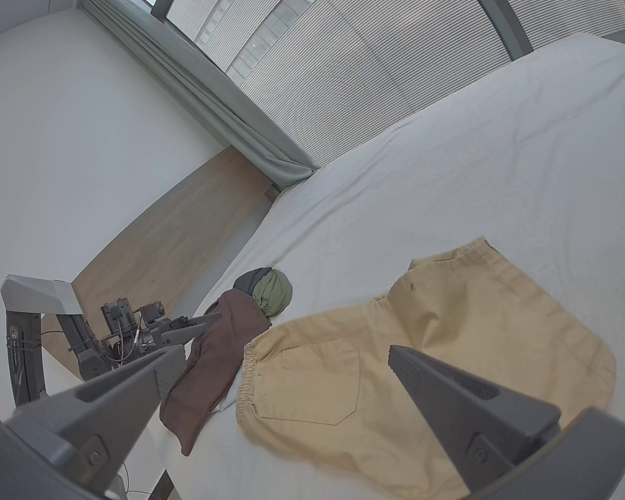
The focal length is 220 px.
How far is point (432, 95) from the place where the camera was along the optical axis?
0.903 meters

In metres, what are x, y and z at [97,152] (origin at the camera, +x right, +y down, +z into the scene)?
(-1.056, -0.480, 0.719)

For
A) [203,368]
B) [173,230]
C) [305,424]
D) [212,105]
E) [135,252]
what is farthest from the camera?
[212,105]

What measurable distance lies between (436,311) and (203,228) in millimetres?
1071

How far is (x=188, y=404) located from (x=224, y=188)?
1088 millimetres

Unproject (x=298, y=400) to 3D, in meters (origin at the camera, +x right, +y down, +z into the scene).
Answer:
(-0.015, 0.207, 0.270)

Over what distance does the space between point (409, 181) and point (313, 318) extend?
0.418 meters

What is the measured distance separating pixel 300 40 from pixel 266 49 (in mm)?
203

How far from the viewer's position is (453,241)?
0.323 metres

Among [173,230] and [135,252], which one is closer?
[135,252]

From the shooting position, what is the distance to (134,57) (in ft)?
2.917

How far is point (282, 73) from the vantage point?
1011 mm

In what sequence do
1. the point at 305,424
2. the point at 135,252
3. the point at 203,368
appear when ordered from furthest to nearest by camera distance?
the point at 135,252, the point at 203,368, the point at 305,424

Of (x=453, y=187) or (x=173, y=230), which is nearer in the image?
(x=453, y=187)

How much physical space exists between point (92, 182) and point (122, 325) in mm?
920

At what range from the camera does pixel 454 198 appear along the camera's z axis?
0.382m

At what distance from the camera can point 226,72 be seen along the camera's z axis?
104.6 cm

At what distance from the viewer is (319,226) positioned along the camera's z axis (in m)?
0.690

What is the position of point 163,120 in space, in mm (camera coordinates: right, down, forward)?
(-888, -784, 1017)

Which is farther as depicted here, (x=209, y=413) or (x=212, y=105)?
(x=212, y=105)

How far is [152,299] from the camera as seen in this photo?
0.773 meters

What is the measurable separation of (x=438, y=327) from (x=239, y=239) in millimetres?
1098

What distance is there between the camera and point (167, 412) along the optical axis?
0.394 metres
